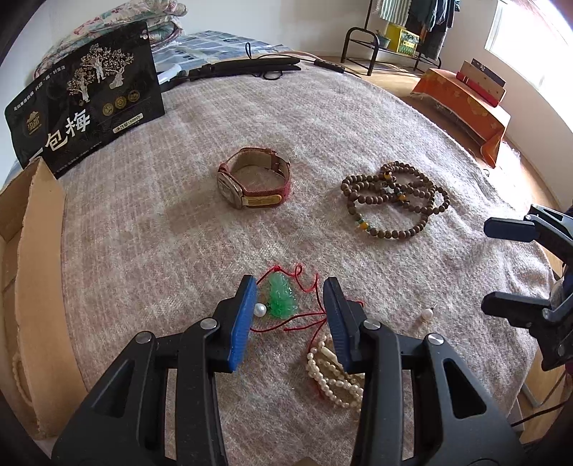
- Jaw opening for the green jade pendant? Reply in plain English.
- Probably around 0.017 m.
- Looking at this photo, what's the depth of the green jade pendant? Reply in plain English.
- 0.131 m.
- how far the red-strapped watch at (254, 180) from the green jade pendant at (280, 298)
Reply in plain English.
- Roughly 0.102 m in a straight line.
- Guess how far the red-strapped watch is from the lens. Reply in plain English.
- I'd say 0.184 m.
